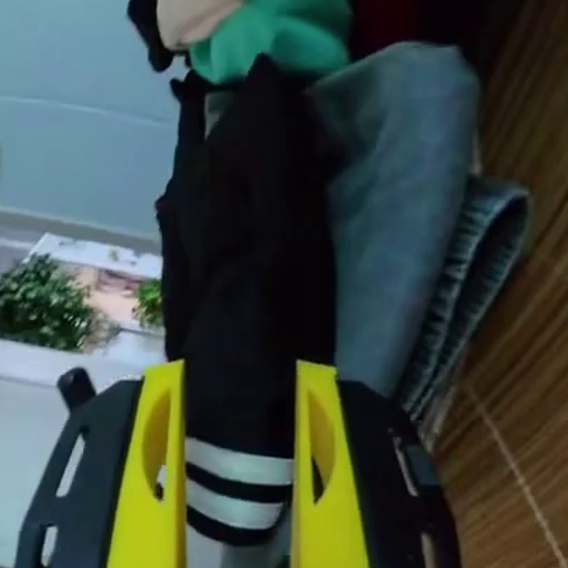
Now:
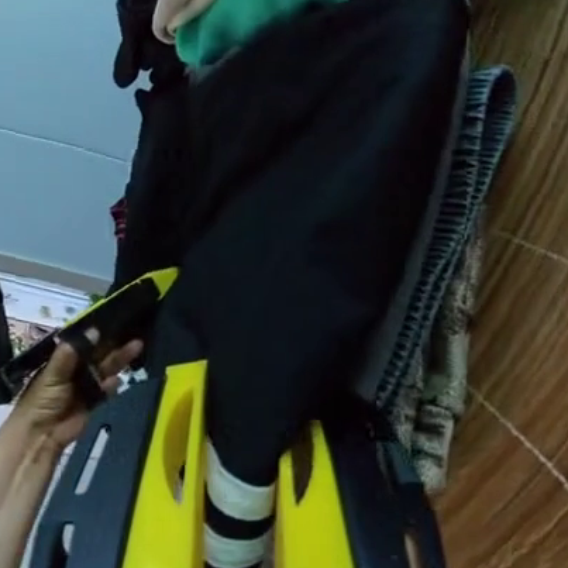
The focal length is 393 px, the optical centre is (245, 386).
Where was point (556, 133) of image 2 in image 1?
[552, 290]
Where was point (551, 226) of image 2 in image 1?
[507, 411]
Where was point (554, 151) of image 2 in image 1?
[542, 316]
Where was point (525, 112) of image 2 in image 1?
[529, 241]
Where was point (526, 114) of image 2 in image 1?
[529, 245]
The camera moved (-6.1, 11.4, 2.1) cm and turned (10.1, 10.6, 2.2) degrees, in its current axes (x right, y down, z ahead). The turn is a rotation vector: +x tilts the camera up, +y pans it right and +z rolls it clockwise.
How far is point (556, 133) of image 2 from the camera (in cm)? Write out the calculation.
In image 1: (552, 290)
Lens distortion: too large to triangulate
Estimated depth ≈ 14.3 cm
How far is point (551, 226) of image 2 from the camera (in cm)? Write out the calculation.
In image 1: (507, 411)
Lens distortion: too large to triangulate
Estimated depth ≈ 14.8 cm
